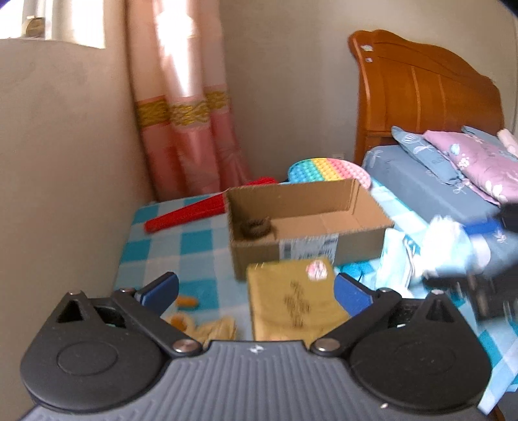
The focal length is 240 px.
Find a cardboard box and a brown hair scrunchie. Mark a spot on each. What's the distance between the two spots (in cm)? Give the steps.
Cardboard box: pixel (335, 220), depth ≈ 40.2 cm
Brown hair scrunchie: pixel (252, 228), depth ≈ 37.3 cm
Difference across the image ≈ 14.3 cm
Depth difference = 40.2 - 37.3 = 2.9 cm
Total distance = √(difference across the image² + depth difference²) = √(14.3² + 2.9²) = 14.6 cm
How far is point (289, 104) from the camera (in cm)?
105.5
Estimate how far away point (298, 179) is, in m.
0.525
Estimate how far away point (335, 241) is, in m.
0.288
